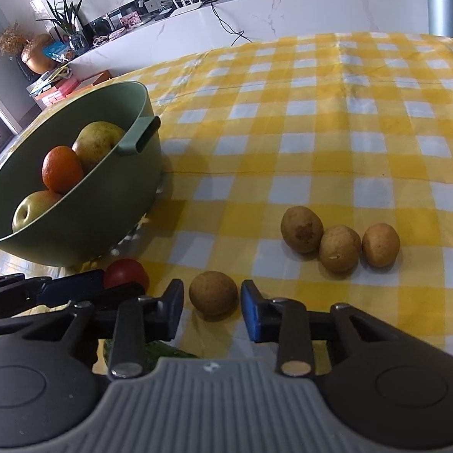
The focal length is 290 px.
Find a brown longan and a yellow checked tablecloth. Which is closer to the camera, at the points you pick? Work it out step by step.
Brown longan: at (213, 294), depth ~ 16.1 cm
Yellow checked tablecloth: at (370, 132), depth ~ 21.8 cm
Compare the depths: 16.1 < 21.8
Answer: brown longan
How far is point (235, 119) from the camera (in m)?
0.292
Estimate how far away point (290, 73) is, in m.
0.321
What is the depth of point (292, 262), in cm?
17.5
